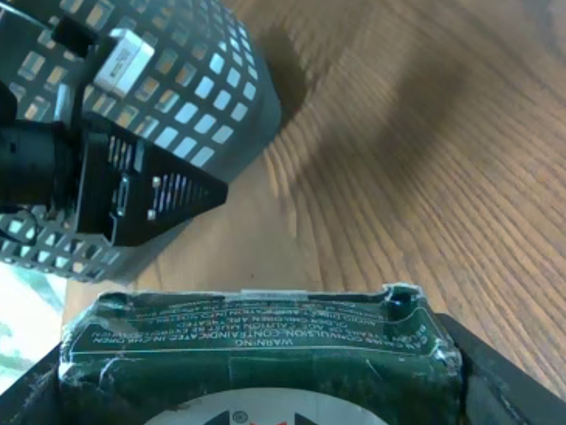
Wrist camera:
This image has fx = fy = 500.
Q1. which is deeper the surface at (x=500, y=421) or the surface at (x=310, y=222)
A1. The surface at (x=310, y=222).

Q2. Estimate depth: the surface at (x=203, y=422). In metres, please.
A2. 0.075 m.

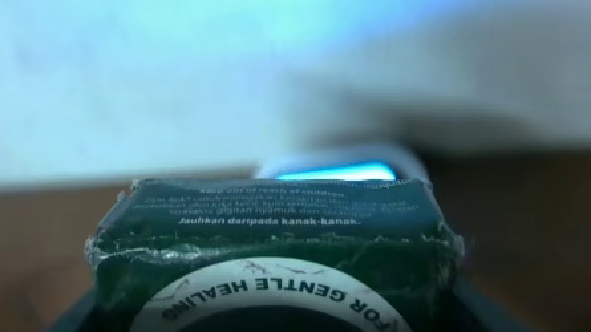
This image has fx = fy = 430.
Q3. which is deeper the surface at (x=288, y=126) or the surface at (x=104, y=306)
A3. The surface at (x=288, y=126).

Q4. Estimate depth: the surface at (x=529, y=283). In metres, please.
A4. 0.249 m.

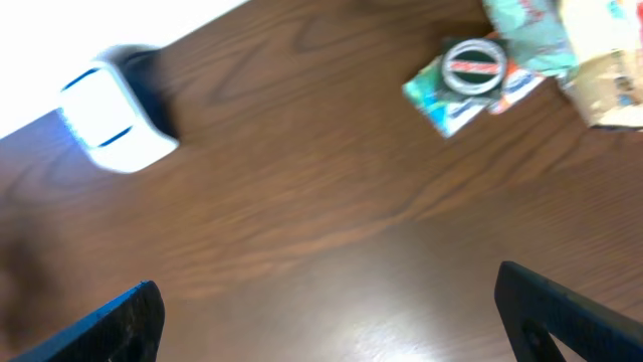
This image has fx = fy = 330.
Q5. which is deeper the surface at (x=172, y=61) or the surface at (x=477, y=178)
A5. The surface at (x=172, y=61).

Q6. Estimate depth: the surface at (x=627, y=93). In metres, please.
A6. 0.288 m.

